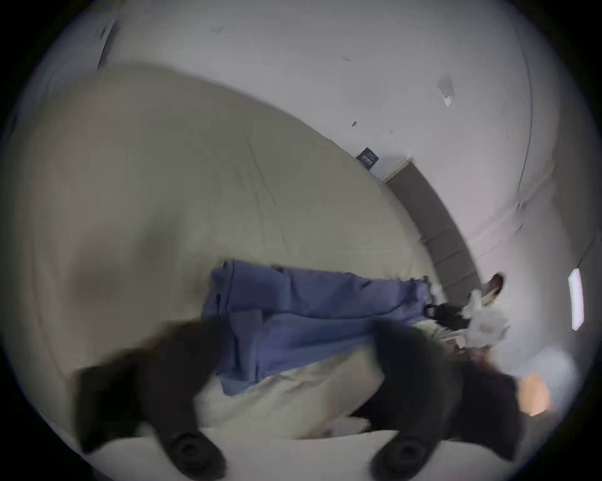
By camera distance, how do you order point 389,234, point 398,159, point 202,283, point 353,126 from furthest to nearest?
point 398,159 → point 353,126 → point 389,234 → point 202,283

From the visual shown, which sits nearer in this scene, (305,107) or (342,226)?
(342,226)

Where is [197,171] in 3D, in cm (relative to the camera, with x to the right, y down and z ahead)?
(-16.2, -10.9, 23.5)

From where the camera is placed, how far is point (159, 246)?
0.15 m

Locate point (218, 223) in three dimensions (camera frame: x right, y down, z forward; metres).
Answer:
(-0.110, -0.023, 0.219)

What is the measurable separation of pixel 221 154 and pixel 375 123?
1.14 m

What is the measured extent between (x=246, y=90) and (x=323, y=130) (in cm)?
52.9

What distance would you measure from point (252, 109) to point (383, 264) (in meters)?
0.72

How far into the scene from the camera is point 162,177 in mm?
187

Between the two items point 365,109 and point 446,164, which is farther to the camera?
point 446,164

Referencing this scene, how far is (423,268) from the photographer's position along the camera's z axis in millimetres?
871

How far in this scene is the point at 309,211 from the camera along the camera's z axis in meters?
0.38

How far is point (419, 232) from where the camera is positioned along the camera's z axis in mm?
1036

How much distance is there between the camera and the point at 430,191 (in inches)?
40.37

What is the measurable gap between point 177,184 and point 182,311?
16.9 centimetres

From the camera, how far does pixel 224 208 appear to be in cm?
23.6

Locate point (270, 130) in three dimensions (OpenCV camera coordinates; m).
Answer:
(-0.101, -0.361, 0.500)

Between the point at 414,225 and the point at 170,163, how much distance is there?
1.31 metres

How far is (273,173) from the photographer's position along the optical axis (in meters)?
0.37

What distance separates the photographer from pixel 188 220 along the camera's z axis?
0.19 metres

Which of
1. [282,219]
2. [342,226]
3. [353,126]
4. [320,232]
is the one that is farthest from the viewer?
[353,126]

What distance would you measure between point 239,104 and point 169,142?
423 mm
